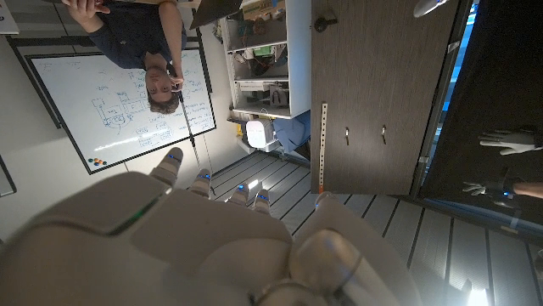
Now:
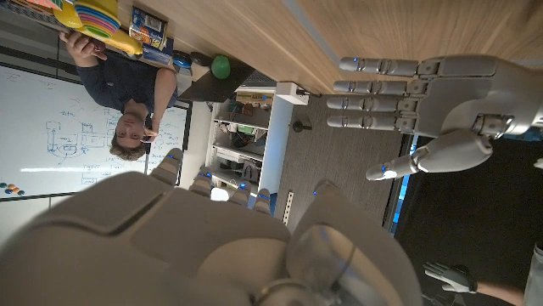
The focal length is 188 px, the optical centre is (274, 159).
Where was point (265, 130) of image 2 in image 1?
[284, 44]
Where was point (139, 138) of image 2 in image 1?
[169, 90]
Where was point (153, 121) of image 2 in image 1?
[175, 67]
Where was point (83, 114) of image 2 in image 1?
[114, 84]
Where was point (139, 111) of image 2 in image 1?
[158, 63]
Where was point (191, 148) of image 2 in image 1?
[215, 89]
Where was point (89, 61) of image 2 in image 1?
[96, 22]
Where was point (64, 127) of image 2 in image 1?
[107, 101]
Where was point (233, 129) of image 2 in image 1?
[250, 56]
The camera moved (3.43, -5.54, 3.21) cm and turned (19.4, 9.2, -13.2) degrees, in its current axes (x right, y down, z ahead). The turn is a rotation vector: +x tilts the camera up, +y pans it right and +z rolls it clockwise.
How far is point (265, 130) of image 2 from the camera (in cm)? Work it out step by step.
Match in image 1: (284, 44)
Lens distortion: small, but non-square pixels can throw off triangulation
Depth ~ 169.9 cm
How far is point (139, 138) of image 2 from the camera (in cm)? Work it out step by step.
Match in image 1: (169, 90)
Lens distortion: small, but non-square pixels can throw off triangulation
Depth ~ 131.6 cm
